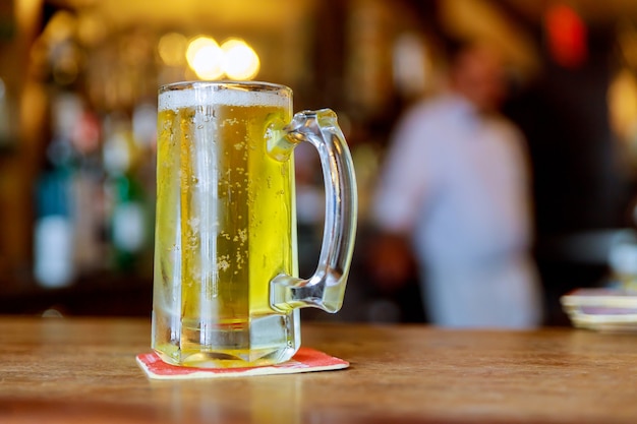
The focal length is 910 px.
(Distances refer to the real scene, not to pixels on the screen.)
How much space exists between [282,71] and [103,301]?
2.90 m

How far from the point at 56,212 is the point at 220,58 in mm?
1756

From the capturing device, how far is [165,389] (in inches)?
23.9

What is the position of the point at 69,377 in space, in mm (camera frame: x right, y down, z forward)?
(-180, 120, 659)

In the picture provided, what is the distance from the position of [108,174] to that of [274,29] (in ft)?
8.23

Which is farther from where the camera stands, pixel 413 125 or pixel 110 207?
pixel 413 125

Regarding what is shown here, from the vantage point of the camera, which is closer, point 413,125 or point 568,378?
point 568,378

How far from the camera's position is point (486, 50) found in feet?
12.3

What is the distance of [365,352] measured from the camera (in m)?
0.81

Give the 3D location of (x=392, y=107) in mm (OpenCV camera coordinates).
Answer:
(462, -656, 5688)

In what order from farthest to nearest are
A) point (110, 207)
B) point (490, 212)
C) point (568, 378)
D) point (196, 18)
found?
point (196, 18)
point (490, 212)
point (110, 207)
point (568, 378)

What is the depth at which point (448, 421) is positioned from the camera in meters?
0.50

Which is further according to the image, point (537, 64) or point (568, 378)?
point (537, 64)

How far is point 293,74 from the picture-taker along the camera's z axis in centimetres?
525

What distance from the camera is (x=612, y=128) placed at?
23.5 feet

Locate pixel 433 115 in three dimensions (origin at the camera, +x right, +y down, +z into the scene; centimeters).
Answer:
(46, -39, 365)

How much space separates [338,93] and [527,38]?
8.28 feet

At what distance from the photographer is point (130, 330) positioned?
1.05m

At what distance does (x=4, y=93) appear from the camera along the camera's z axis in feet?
8.54

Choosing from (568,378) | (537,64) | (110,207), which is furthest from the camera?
(537,64)

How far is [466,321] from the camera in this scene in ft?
12.1

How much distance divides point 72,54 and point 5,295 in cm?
98

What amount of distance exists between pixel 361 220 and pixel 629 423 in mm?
4276
